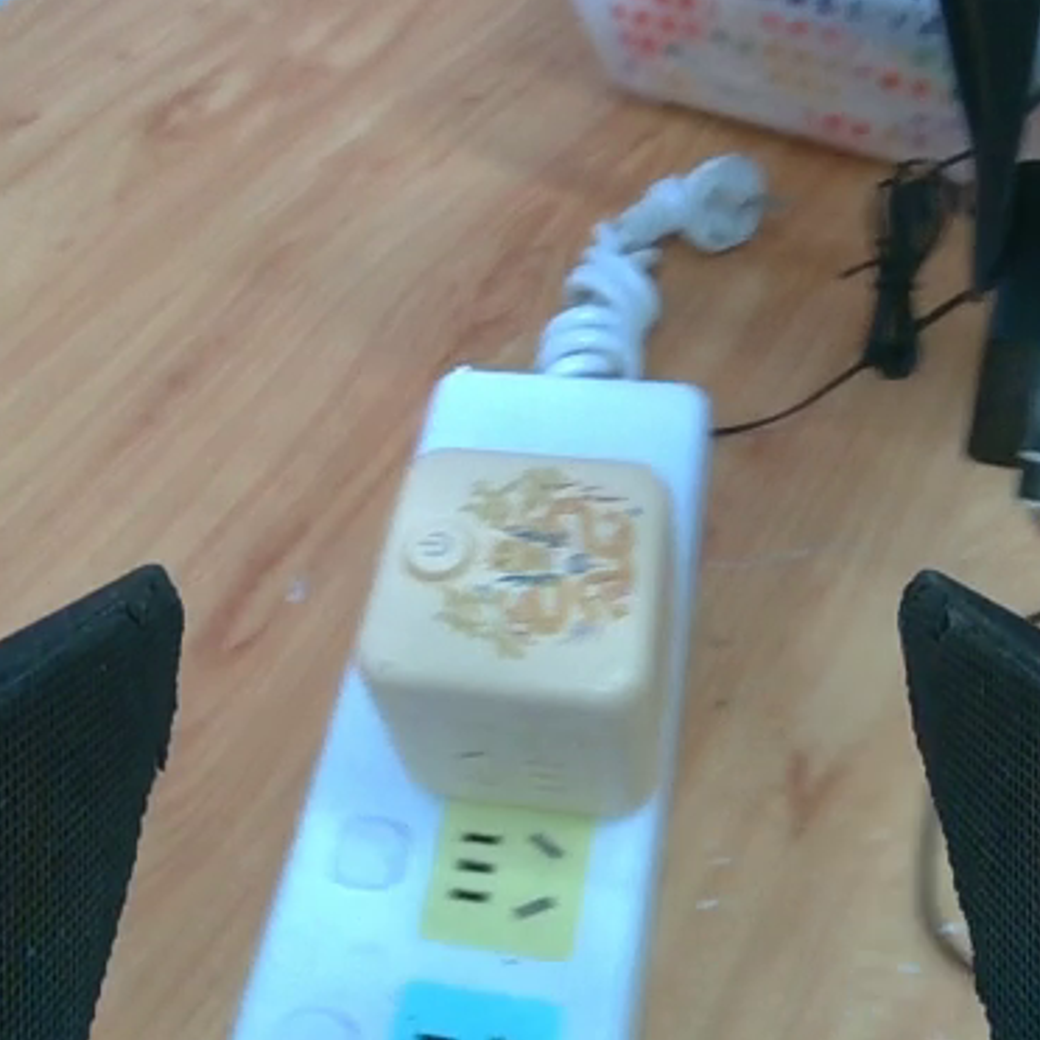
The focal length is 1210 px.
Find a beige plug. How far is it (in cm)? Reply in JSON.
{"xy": [513, 627], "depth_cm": 22.7}
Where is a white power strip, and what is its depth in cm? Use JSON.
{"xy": [381, 1013], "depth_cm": 24.1}
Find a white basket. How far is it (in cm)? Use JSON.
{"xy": [759, 18], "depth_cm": 40.1}
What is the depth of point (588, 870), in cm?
25.5
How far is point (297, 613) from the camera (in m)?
0.341
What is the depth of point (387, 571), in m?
0.238
